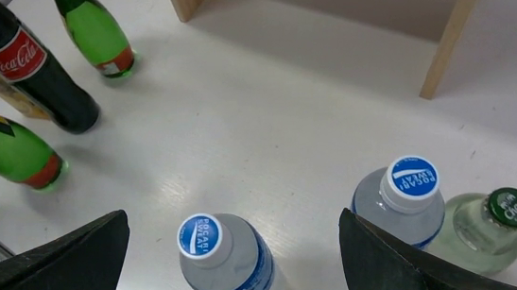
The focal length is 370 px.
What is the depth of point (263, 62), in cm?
53.5
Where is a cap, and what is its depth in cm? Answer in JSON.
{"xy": [410, 180], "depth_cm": 21.2}
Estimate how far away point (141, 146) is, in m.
0.514
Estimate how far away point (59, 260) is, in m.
0.097
